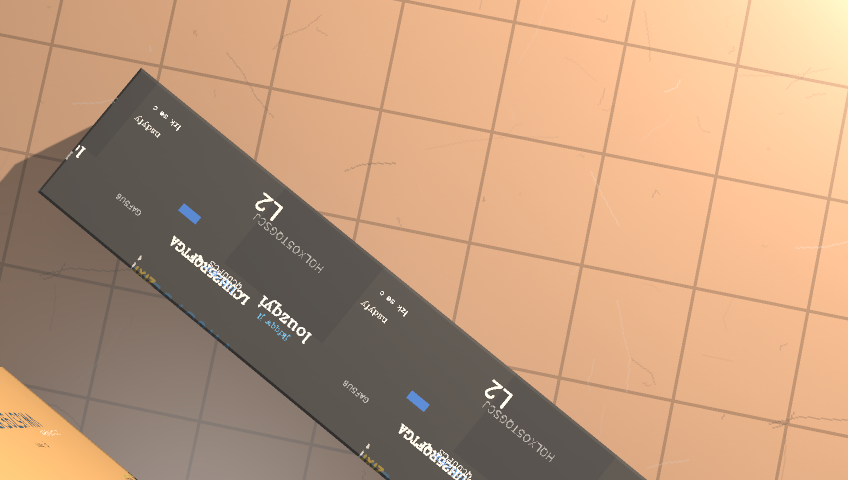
Depth of pixel <440, 41> from the viewer? A rough figure will do. ~0.55 m
How distant is pixel <404, 162> from pixel <163, 278>? A rough figure will do. ~0.08 m
Is it more than 0.32 m from the camera to pixel <573, 479>? (Y/N) Y
